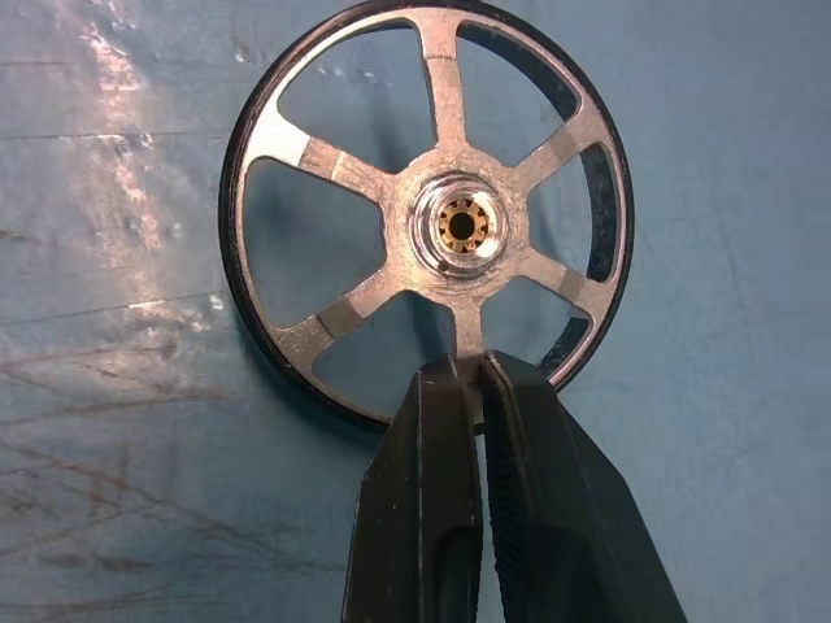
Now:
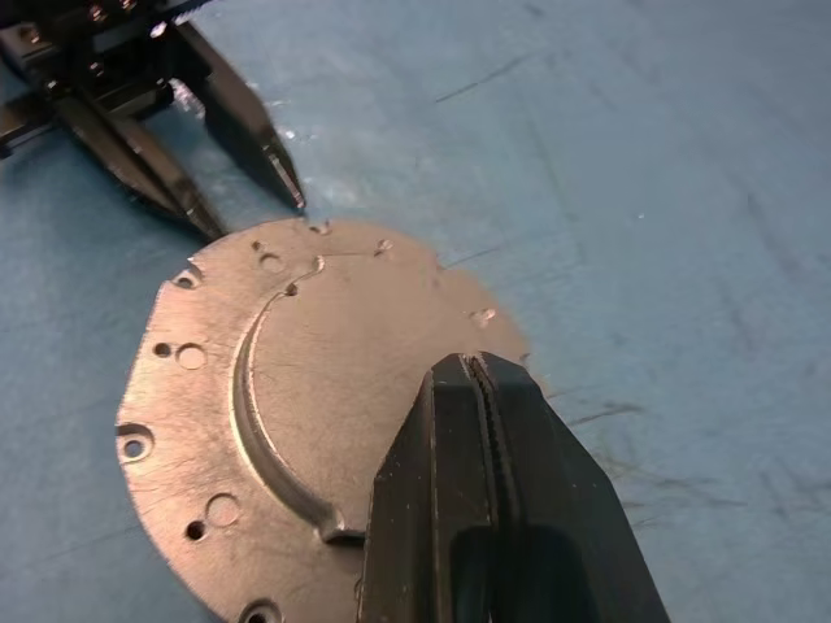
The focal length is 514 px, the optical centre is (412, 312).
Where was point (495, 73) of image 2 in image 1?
out of view
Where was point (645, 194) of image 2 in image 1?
[387, 88]
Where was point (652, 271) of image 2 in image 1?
[341, 215]
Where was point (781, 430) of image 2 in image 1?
hidden
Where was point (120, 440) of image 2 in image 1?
out of view
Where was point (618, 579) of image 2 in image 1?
on the gripper
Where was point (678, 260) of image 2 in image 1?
hidden
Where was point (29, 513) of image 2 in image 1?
out of view
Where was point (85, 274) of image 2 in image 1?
out of view
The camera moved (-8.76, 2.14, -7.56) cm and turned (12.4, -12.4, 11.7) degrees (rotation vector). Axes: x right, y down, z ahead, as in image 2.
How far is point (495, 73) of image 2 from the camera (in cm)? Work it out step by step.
Match in image 1: out of view, so can't triangulate
Estimated depth ≈ 25.0 cm
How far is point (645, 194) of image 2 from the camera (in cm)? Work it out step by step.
Match in image 1: (387, 88)
Lens distortion: small
Without the rotation = (387, 88) rotated by (-12.4, 12.4, -11.7) degrees = (465, 208)
Shift in x = 465 - 645 = -180 px
Pixels from centre = 465 - 412 = 53 px
Depth = (focal length · move right - pixels from centre · move ahead) / shift = (514 · (-8.76) - 53 · (-7.56)) / (-180) = (-4502.64 - (-400.68)) / (-180) = -4101.96 / (-180) = 22.8 cm
